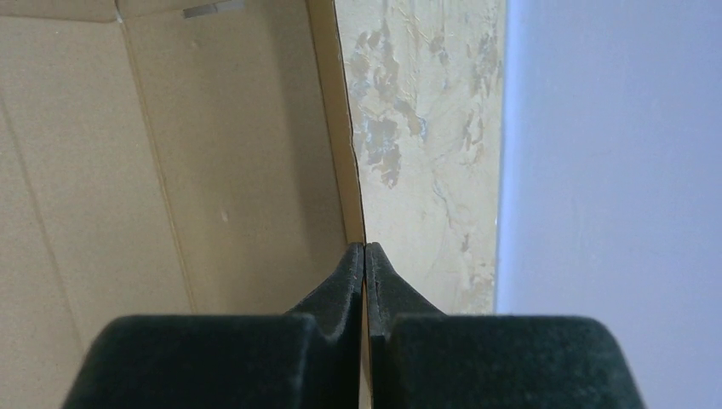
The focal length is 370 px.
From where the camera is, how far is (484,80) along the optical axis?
1.275 ft

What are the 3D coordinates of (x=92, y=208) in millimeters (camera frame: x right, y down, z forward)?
(-130, -1, 172)

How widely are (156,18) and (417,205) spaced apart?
0.253 m

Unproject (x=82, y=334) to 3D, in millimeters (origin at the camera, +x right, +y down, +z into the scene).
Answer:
(-142, 61, 182)

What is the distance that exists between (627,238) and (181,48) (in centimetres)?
44.8

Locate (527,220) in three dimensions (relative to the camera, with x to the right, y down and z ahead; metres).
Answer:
(0.209, 0.012, 0.483)

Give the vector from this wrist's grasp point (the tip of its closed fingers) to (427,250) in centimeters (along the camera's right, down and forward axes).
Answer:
(6.3, 2.6, 23.4)

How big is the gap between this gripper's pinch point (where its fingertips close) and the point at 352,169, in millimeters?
47

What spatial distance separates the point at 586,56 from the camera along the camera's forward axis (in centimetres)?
38.0

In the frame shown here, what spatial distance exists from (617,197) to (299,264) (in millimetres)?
369

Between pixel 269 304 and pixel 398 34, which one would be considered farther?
pixel 398 34

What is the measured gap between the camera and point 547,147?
0.437m

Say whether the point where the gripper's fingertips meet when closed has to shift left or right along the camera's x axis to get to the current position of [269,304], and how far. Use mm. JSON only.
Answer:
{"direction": "left", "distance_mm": 51}

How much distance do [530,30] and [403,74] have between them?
0.668 ft

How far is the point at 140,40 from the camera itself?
16.8 cm

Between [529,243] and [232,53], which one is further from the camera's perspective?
[529,243]

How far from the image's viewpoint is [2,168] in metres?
0.158

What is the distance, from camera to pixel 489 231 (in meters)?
0.463

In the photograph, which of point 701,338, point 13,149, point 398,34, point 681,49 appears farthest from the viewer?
point 701,338

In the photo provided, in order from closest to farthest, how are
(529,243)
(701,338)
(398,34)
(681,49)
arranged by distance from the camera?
(398,34), (681,49), (701,338), (529,243)

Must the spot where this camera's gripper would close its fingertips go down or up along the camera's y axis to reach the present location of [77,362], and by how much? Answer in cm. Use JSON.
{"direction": "down", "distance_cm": 6.1}

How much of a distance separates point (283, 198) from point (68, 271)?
106 millimetres

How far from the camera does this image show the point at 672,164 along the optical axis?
353mm

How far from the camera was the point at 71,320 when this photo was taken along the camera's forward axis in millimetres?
179

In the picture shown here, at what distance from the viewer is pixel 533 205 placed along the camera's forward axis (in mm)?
472

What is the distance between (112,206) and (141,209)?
1.2 centimetres

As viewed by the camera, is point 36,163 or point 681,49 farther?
point 681,49
